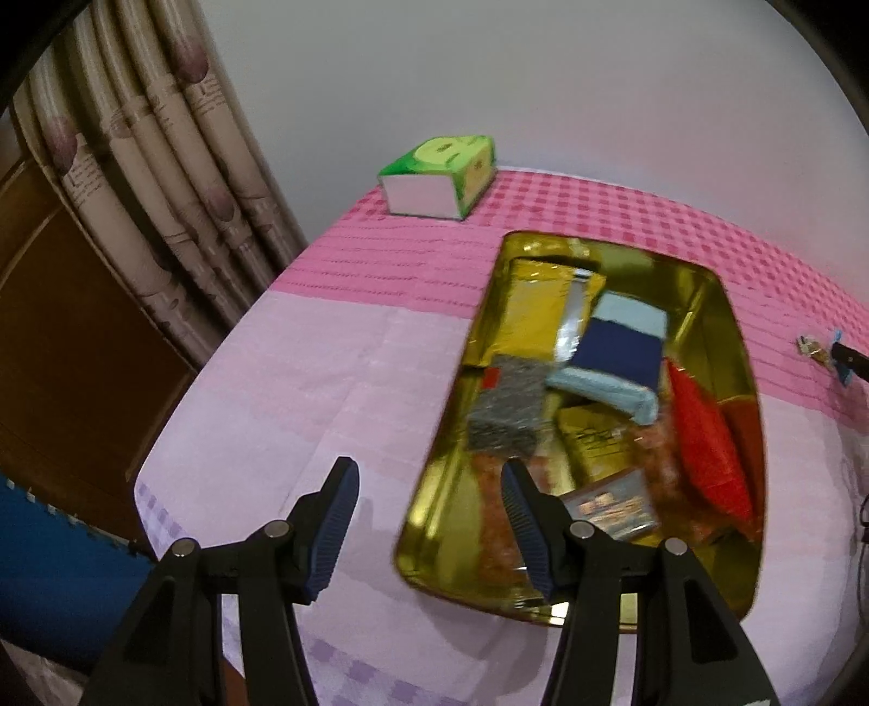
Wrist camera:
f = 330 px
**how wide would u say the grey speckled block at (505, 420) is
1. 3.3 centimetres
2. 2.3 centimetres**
1

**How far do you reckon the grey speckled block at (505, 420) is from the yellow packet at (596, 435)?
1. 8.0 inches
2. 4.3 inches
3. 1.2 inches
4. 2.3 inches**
4

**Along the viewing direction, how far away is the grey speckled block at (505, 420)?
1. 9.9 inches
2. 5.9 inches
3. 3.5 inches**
2

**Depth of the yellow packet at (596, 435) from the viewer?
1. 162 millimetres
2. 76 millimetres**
1

